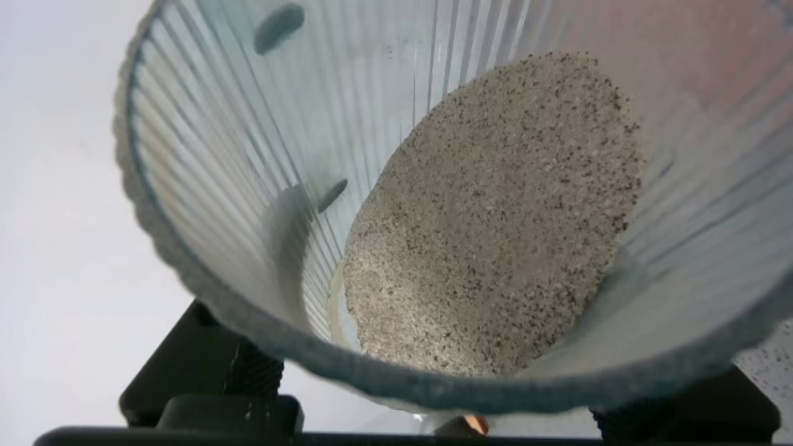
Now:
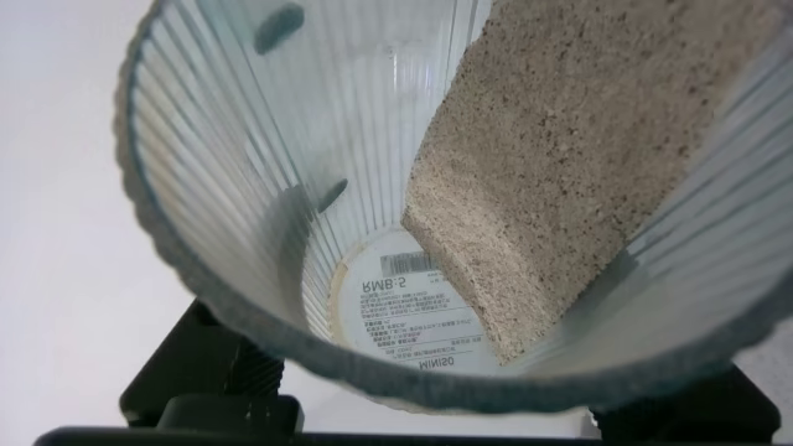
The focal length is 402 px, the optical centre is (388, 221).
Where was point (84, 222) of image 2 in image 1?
out of view
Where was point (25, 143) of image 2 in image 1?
out of view
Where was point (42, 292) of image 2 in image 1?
out of view
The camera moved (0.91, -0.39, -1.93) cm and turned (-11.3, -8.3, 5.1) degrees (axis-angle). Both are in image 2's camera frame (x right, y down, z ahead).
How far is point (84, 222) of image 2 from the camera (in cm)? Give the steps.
In image 1: out of view, so can't triangulate
Estimated depth: about 31.6 cm
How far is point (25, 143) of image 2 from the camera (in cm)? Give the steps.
In image 1: out of view, so can't triangulate
Estimated depth: about 31.8 cm
